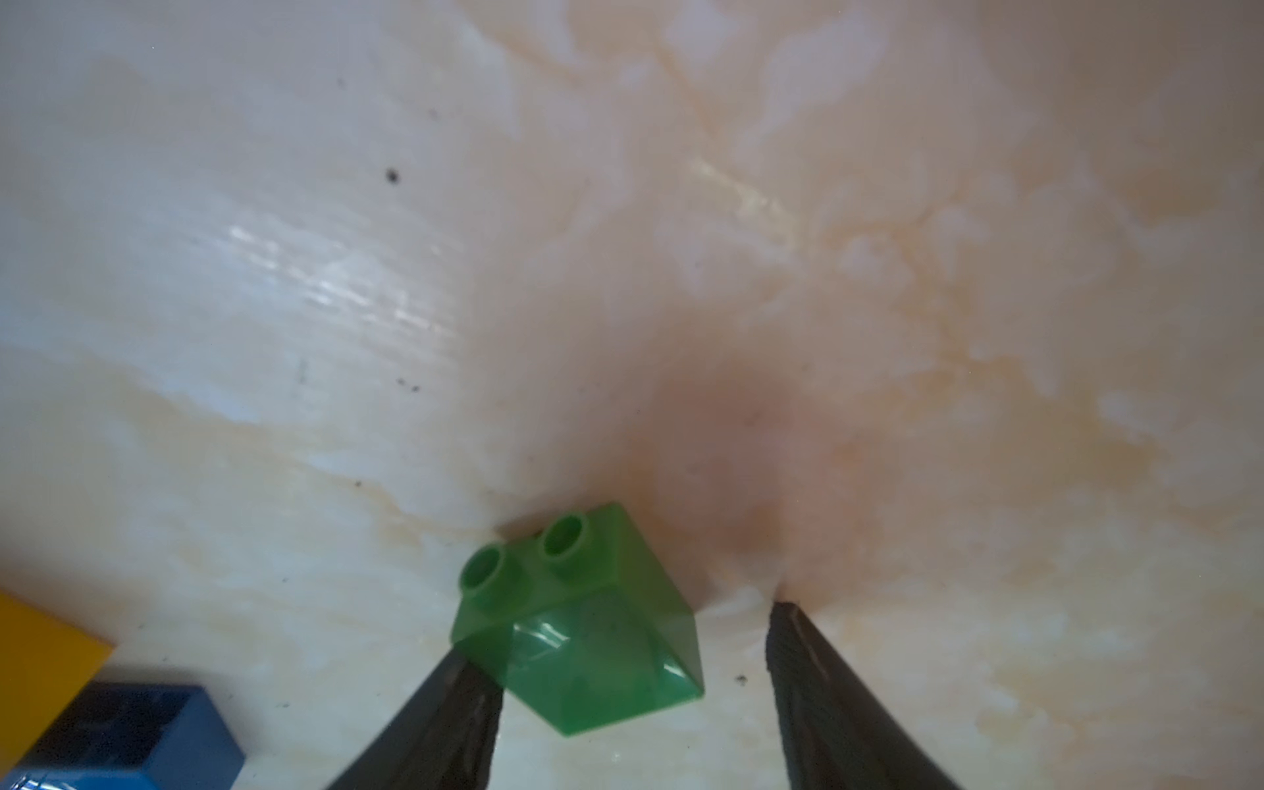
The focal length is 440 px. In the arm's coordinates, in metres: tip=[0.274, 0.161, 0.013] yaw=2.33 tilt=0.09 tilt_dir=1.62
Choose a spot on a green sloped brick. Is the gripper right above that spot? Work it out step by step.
Green sloped brick: at (581, 615)
Going straight down, the gripper lands at: (637, 633)
Error right in the image ≈ -0.010 m
Error up in the image ≈ 0.024 m
Image right, in the arm's axes = (cos(yaw), sin(yaw)) = (cos(2.33), sin(2.33)) = (-0.688, 0.725)
Image up, in the arm's axes = (-sin(yaw), cos(yaw)) = (-0.725, -0.688)
Move = error right * image right + error up * image up = -0.010 * (-0.688, 0.725) + 0.024 * (-0.725, -0.688) = (-0.011, -0.024) m
New position = tip + move = (0.274, 0.161) + (-0.011, -0.024) = (0.263, 0.137) m
Distance to move = sqrt((-0.011)^2 + (-0.024)^2) = 0.026 m
Lined up (within 0.02 m)? 0.026 >= 0.02, so no
